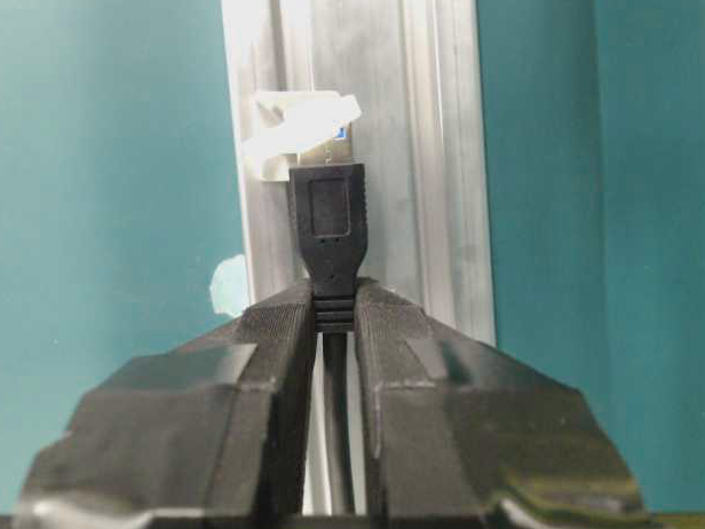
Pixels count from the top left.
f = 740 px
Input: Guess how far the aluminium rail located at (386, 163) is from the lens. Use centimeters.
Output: 17.8 centimeters
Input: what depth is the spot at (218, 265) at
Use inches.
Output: 7.7 inches
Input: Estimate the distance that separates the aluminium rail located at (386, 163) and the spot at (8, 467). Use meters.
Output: 0.126 meters
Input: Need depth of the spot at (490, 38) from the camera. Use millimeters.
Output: 200 millimeters
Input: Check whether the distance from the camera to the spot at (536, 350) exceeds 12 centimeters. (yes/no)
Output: yes
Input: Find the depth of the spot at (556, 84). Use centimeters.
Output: 20.5 centimeters
